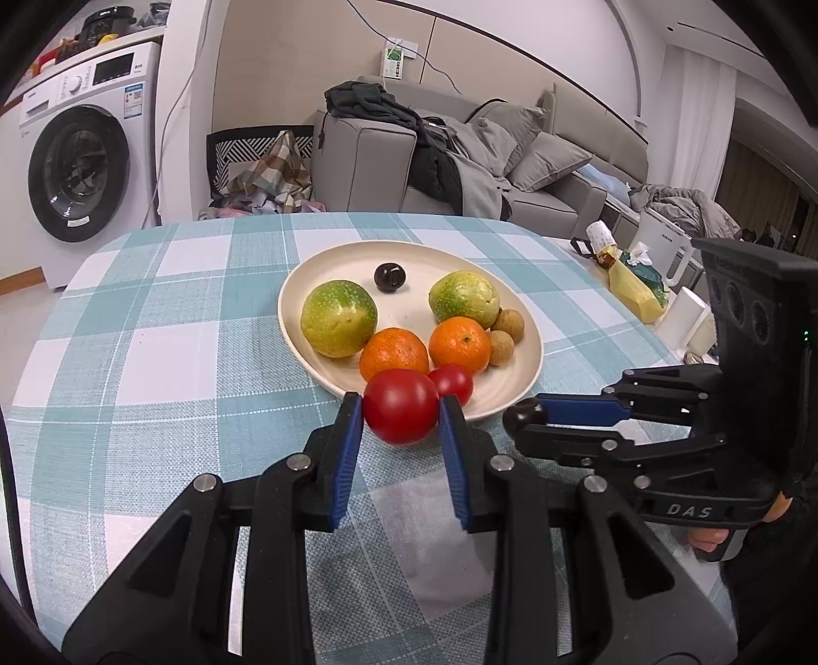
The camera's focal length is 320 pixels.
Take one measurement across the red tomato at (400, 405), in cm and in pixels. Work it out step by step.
Real size: about 3.0 cm
Edge pixels: (400, 369), (400, 444)
Size in pixels = 444 - 369 = 75 px
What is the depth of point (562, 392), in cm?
22.2
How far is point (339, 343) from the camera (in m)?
0.175
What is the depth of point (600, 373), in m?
0.248
